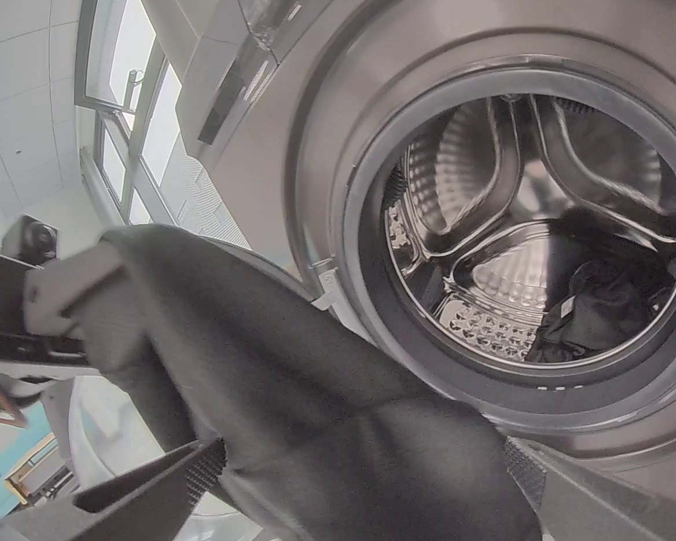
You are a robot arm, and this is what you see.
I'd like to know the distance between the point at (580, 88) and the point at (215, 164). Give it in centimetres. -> 37 cm.
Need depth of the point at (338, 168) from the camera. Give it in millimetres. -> 260 mm.
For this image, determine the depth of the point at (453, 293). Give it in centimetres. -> 57 cm.
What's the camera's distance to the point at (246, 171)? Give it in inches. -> 13 in.
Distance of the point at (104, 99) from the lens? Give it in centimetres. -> 214 cm.
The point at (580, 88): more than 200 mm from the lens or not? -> No.
